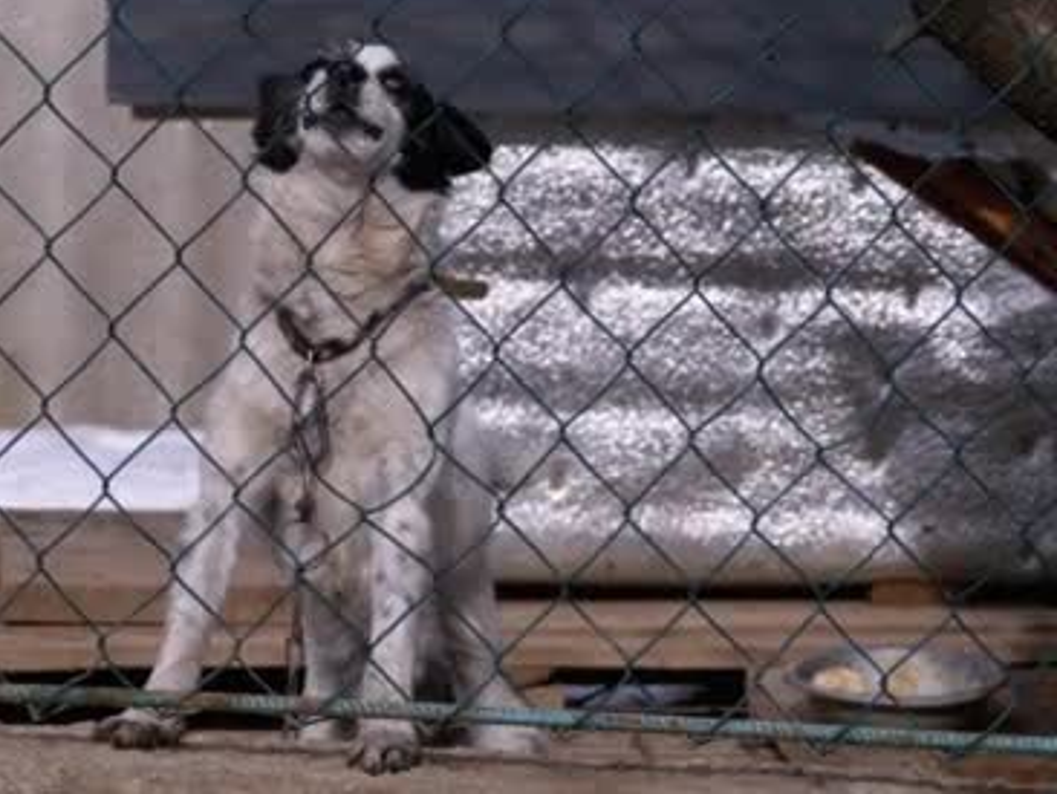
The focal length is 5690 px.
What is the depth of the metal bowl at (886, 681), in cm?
931.2
